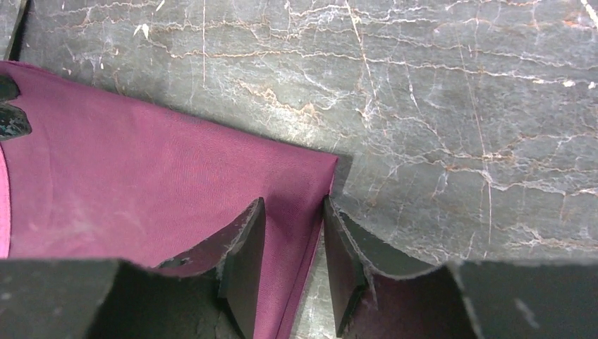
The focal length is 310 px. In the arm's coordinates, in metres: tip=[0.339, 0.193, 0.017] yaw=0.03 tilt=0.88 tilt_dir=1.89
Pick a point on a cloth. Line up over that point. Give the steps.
Cloth: at (135, 176)
Spot straight below the gripper: (296, 203)
Offset right in the picture ≈ -0.109 m
Offset up in the picture ≈ 0.010 m
Picture right, in the arm's axes = (cos(yaw), sin(yaw)) = (cos(0.03), sin(0.03)) = (1.000, 0.030)
Picture up, in the arm's axes = (-sin(yaw), cos(yaw)) = (-0.030, 1.000)
Move = offset right × picture right + offset up × picture up = -0.109 × (1.000, 0.030) + 0.010 × (-0.030, 1.000) = (-0.109, 0.007) m
New position = tip + move = (0.339, 0.193) + (-0.109, 0.007) = (0.230, 0.200) m
Distance to move = √((-0.109)² + 0.007²) = 0.109 m
Lined up before moving (within 0.02 m)? 0.109 ≥ 0.02, so no
